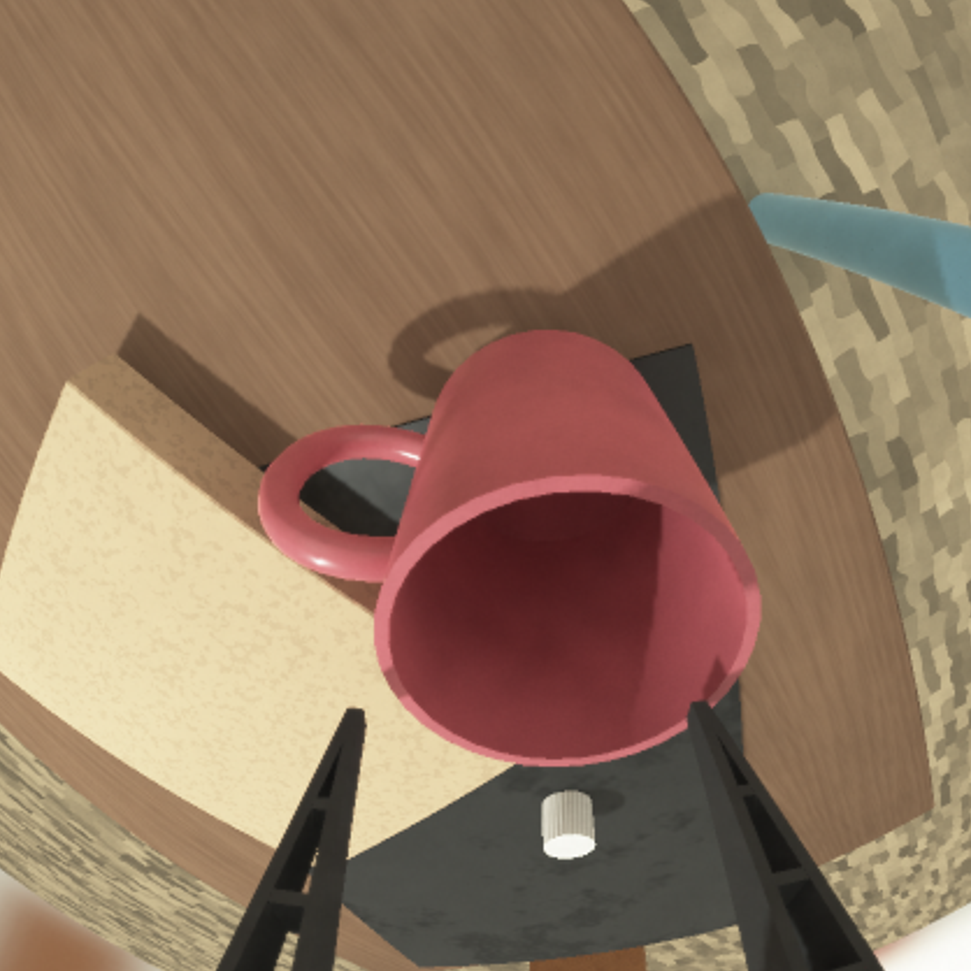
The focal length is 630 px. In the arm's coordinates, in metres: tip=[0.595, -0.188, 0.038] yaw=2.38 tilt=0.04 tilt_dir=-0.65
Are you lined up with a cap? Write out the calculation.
Cap: pixel (567, 825)
Where the gripper would land: (522, 492)
Gap right in the picture ≈ 0.029 m
Gap up in the picture ≈ -0.178 m
Picture right, in the arm's axes = (cos(yaw), sin(yaw)) = (cos(2.38), sin(2.38)) = (-0.724, 0.690)
Picture up, in the arm's axes = (-sin(yaw), cos(yaw)) = (-0.690, -0.724)
Move = gap right * picture right + gap up * picture up = 0.029 * (-0.724, 0.690) + (-0.178) * (-0.690, -0.724) = (0.102, 0.149) m
Goal = tip + move = (0.595, -0.188) + (0.102, 0.149) = (0.697, -0.039) m
Length of the move = sqrt(0.102^2 + 0.149^2) = 0.181 m
Lined up (within 0.02 m)? 0.181 >= 0.02, so no
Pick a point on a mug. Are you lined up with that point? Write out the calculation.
Mug: pixel (542, 577)
Where the gripper would land: (522, 492)
Gap right in the picture ≈ 0.006 m
Gap up in the picture ≈ -0.019 m
Picture right, in the arm's axes = (cos(yaw), sin(yaw)) = (cos(2.38), sin(2.38)) = (-0.724, 0.690)
Picture up, in the arm's axes = (-sin(yaw), cos(yaw)) = (-0.690, -0.724)
Move = gap right * picture right + gap up * picture up = 0.006 * (-0.724, 0.690) + (-0.019) * (-0.690, -0.724) = (0.009, 0.018) m
Goal = tip + move = (0.595, -0.188) + (0.009, 0.018) = (0.604, -0.170) m
Length of the move = sqrt(0.009^2 + 0.018^2) = 0.02012 m
Lined up (within 0.02 m)? 0.02012 >= 0.02, so no
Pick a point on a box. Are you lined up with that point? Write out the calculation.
Box: pixel (198, 623)
Where the gripper would land: (522, 492)
Gap right in the picture ≈ -0.117 m
Gap up in the picture ≈ -0.044 m
Picture right, in the arm's axes = (cos(yaw), sin(yaw)) = (cos(2.38), sin(2.38)) = (-0.724, 0.690)
Picture up, in the arm's axes = (-sin(yaw), cos(yaw)) = (-0.690, -0.724)
Move = gap right * picture right + gap up * picture up = -0.117 * (-0.724, 0.690) + (-0.044) * (-0.690, -0.724) = (0.115, -0.049) m
Goal = tip + move = (0.595, -0.188) + (0.115, -0.049) = (0.710, -0.237) m
Length of the move = sqrt(0.115^2 + (-0.049)^2) = 0.125 m
Lined up (within 0.02 m)? 0.125 >= 0.02, so no
